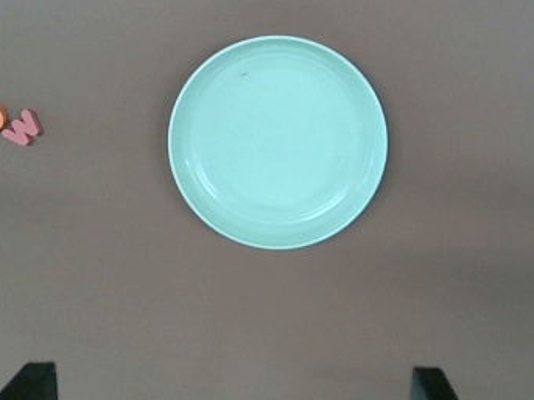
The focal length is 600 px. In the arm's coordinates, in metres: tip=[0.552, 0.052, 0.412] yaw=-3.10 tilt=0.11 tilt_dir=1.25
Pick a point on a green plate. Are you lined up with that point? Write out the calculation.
Green plate: pixel (277, 142)
Spot straight below the gripper: (280, 131)
Gap right in the picture ≈ -0.001 m
Gap up in the picture ≈ -0.011 m
Picture right, in the arm's axes = (cos(yaw), sin(yaw)) = (cos(-3.10), sin(-3.10)) = (-0.999, -0.042)
Picture up, in the arm's axes = (-sin(yaw), cos(yaw)) = (0.042, -0.999)
Move = gap right × picture right + gap up × picture up = -0.001 × (-0.999, -0.042) + (-0.011) × (0.042, -0.999) = (0.001, 0.011) m
Target = tip + move = (0.552, 0.052) + (0.001, 0.011) = (0.553, 0.063) m
Distance to move = √(0.001² + 0.011²) = 0.011 m
Lined up (within 0.02 m)? 0.011 < 0.02, so yes
